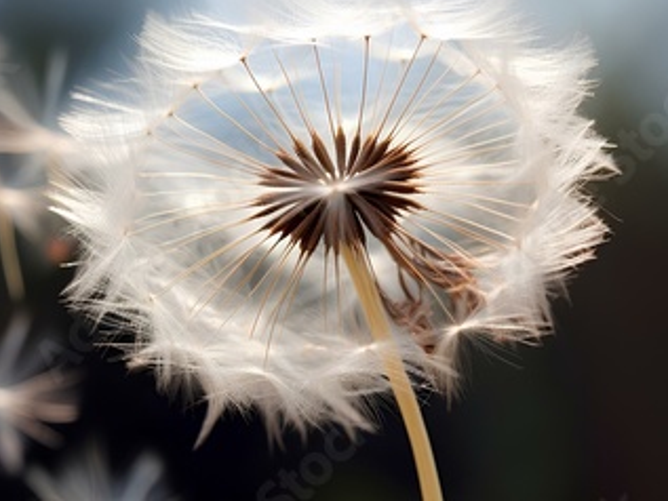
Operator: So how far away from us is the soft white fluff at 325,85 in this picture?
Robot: 12.6 centimetres
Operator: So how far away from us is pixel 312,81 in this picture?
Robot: 12.7 centimetres
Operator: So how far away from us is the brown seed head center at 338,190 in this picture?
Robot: 11.5 centimetres
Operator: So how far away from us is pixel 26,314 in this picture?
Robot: 13.7 centimetres
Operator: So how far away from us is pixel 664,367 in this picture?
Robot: 14.2 centimetres
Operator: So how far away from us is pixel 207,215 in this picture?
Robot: 12.8 centimetres
